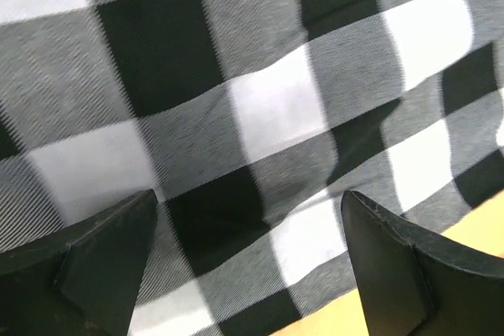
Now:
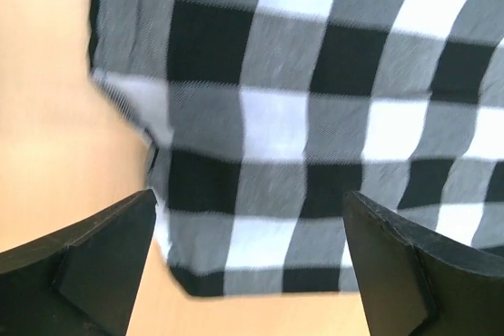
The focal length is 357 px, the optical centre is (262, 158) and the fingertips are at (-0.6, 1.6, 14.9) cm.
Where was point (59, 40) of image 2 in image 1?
out of view
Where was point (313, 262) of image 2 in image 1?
[249, 299]
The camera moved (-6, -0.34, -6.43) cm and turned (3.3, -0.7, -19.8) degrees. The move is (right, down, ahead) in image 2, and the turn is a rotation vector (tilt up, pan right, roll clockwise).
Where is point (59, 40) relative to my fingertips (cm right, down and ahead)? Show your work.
Same point in image 1: out of view, so can't triangulate
Depth by eye ≈ 16.0 cm
Right of the camera ≈ -9.2 cm
Down from the camera ≈ -5.4 cm
From the fingertips = (right, down, depth) - fingertips = (-9.2, -5.4, 16.0) - (-0.6, 1.6, 14.9) = (-8.6, -7.0, 1.1) cm
Between the fingers? no
